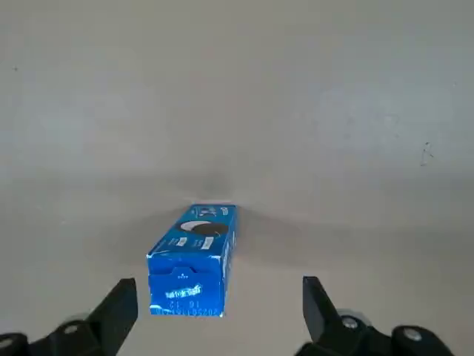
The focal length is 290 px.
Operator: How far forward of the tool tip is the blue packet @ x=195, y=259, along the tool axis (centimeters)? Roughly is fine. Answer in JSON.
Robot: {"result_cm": 7}
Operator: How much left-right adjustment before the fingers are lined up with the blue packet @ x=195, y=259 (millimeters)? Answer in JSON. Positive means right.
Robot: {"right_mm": -26}
